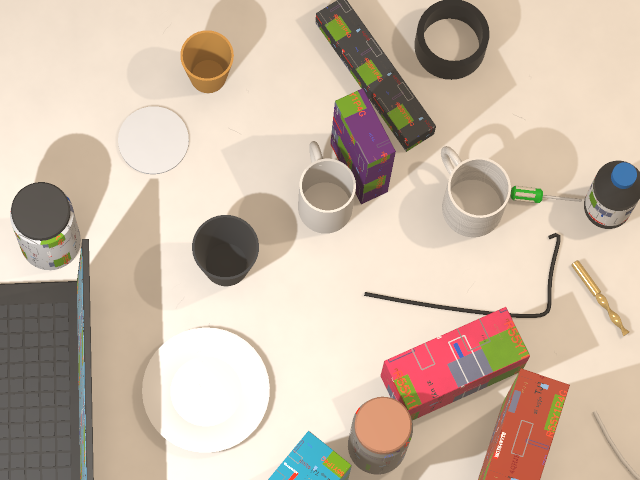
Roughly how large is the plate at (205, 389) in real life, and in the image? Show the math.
Actual size ≈ 15.7 cm
Edges: (161, 434), (250, 345)
Size in the image = √((250 − 161)² + (434 − 345)²) = 126 px
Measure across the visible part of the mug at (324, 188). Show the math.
Actual size ≈ 7.2 cm
Edges: (299, 184), (354, 193)
Size in the image = √((354 − 299)² + (193 − 184)²) = 56 px
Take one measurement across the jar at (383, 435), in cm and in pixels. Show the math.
Actual size ≈ 7.0 cm
Edges: (351, 428), (409, 442)
Size in the image = √((409 − 351)² + (442 − 428)²) = 60 px
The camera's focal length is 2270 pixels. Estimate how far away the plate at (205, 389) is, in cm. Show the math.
Distance from the camera = focal length × actual size / size in the image = 2270 × 15.7 / 126 = 282.8 cm
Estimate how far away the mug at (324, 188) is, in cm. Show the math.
Distance from the camera = focal length × actual size / size in the image = 2270 × 7.2 / 56 = 291.9 cm
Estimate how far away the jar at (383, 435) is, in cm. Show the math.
Distance from the camera = focal length × actual size / size in the image = 2270 × 7.0 / 60 = 264.8 cm
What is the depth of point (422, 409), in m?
2.785
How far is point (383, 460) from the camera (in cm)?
271.1
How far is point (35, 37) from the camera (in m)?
2.954
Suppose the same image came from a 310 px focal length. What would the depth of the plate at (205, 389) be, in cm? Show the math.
Distance from the camera = focal length × actual size / size in the image = 310 × 15.7 / 126 = 38.6 cm
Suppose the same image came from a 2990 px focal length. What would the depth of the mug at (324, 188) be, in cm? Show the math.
Distance from the camera = focal length × actual size / size in the image = 2990 × 7.2 / 56 = 384.4 cm
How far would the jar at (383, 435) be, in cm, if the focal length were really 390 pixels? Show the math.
Distance from the camera = focal length × actual size / size in the image = 390 × 7.0 / 60 = 45.5 cm
